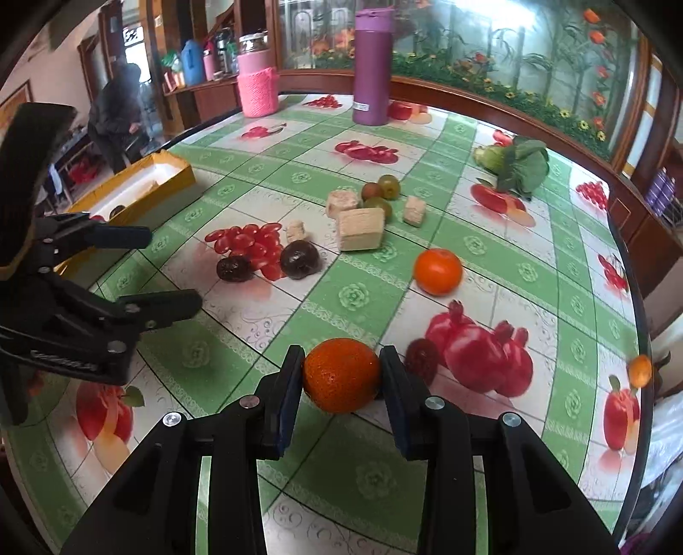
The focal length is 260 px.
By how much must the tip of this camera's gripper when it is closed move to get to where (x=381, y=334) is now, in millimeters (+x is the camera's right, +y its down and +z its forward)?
(26, -5, 35)

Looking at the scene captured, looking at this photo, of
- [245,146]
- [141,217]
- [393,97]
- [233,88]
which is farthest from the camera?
[233,88]

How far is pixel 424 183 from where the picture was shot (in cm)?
27.0

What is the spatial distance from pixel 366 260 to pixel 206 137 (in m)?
0.420

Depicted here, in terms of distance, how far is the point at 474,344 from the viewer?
157 millimetres

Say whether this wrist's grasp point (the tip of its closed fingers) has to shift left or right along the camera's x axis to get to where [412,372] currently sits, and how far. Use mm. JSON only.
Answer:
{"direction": "right", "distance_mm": 39}

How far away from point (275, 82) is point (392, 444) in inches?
22.64

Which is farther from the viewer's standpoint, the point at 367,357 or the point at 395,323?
the point at 395,323

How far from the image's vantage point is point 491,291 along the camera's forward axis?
18.3 centimetres

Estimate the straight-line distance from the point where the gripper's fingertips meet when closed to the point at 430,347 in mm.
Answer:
53

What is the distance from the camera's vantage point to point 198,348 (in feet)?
0.510

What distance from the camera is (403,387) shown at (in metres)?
0.087

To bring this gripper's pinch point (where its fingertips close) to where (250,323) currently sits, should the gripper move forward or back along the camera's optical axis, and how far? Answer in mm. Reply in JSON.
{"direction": "forward", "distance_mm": 39}

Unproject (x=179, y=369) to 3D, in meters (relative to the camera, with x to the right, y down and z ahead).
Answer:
(-0.107, 0.056, 0.145)

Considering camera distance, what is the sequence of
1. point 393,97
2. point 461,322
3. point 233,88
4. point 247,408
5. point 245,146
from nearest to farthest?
point 247,408, point 461,322, point 245,146, point 393,97, point 233,88

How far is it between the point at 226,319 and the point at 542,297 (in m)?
0.255

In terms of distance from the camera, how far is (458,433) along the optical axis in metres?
0.061

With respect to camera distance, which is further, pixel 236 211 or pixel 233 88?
pixel 233 88

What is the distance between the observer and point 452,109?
0.864m

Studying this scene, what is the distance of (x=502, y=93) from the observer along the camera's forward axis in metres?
0.725

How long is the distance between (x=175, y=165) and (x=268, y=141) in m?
0.147

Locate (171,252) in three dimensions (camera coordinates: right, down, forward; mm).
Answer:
(-157, -31, 208)

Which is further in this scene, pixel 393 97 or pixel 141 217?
pixel 393 97

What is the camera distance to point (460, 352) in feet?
0.505

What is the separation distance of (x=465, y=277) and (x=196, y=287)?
0.213 metres

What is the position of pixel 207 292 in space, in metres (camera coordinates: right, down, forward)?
(-0.101, 0.005, 0.182)

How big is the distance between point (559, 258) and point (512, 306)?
11.3 centimetres
